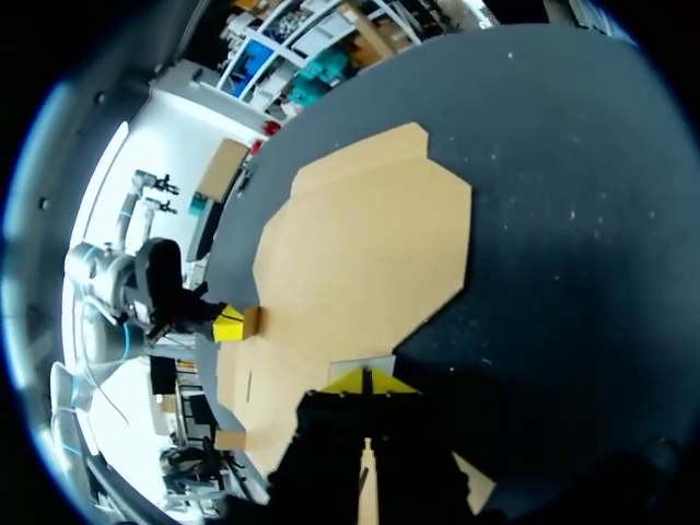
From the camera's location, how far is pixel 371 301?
5.86 inches

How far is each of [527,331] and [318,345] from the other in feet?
0.476

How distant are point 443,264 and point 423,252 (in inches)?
0.62

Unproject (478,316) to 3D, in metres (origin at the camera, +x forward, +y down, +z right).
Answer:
(0.104, 0.018, 0.056)

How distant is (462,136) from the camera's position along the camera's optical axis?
0.131 metres

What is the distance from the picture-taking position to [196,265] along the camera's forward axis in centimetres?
205.7

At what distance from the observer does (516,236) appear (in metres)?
0.098

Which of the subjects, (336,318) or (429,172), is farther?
(336,318)

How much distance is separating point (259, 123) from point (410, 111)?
3.560 meters

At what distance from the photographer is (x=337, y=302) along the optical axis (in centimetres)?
16.9

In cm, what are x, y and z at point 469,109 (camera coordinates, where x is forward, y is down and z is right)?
(13.0, -13.6, 8.2)

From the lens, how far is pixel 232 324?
8.30 inches

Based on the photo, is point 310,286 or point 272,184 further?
point 272,184

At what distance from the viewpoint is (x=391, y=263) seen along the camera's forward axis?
14.5cm

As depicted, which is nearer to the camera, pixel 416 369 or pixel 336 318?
pixel 416 369

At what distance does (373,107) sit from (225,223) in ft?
1.714

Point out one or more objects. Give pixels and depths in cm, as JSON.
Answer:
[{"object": "box", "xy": [252, 321], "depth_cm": 23.9}]

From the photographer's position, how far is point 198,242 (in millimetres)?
1058
